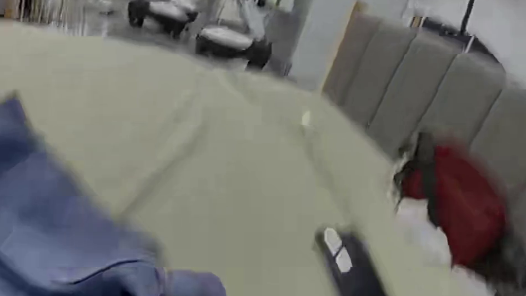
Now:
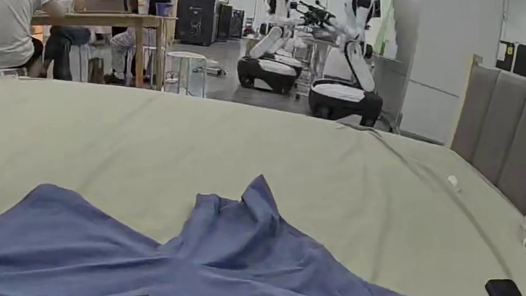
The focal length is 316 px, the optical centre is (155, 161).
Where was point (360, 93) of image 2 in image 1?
[248, 39]
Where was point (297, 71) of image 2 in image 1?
[190, 15]
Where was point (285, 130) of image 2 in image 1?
[114, 59]
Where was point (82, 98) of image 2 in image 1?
out of view
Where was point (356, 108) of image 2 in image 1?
[242, 52]
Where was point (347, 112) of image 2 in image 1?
[232, 55]
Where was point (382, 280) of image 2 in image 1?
[138, 219]
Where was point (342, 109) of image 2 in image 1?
[227, 52]
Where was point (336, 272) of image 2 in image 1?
[62, 203]
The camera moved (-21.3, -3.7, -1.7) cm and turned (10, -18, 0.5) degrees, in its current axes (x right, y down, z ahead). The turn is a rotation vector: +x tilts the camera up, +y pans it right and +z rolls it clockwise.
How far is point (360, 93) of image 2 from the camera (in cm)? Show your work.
Match in image 1: (248, 39)
Lens distortion: too large to triangulate
Depth ≈ 245.3 cm
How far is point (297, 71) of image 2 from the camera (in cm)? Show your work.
Match in image 1: (190, 15)
Lens distortion: too large to triangulate
Depth ≈ 351.4 cm
